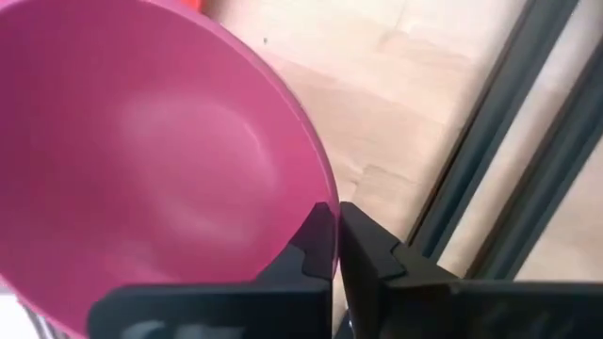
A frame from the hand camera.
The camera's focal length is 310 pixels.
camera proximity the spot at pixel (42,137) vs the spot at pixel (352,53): the spot at pixel (42,137)
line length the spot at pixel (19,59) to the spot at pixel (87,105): 2.8 centimeters
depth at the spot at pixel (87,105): 13.5 centimeters
